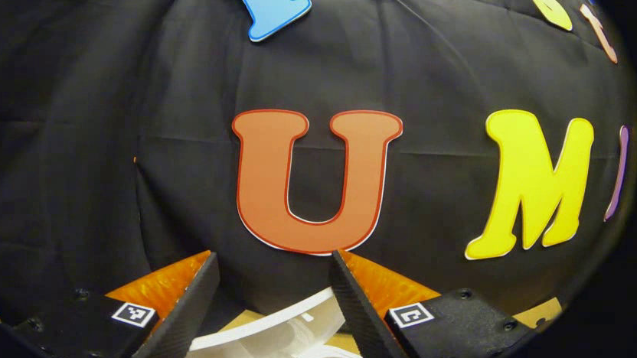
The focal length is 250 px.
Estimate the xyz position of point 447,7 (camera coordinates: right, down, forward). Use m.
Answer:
(0.297, -0.389, 0.337)

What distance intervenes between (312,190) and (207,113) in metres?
0.288

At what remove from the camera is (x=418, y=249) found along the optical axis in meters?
0.397

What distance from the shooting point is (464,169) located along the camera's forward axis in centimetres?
36.7

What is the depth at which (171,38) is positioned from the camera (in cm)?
44.6

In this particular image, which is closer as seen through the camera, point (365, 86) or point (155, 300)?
point (155, 300)

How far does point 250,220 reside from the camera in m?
0.462

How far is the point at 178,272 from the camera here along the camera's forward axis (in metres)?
0.109

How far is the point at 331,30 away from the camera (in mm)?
408

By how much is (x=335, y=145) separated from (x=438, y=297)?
1.185 feet

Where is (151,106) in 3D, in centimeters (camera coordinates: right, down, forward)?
(-40.1, -19.1, 46.4)

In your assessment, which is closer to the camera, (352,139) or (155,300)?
(155,300)

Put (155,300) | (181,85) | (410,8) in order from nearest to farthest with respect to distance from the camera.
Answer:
(155,300), (410,8), (181,85)

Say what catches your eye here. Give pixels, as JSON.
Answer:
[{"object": "white bin", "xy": [284, 345]}]

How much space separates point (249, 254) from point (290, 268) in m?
0.093

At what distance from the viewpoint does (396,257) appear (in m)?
0.408

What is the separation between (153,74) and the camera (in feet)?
1.496

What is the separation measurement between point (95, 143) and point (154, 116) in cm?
16.8
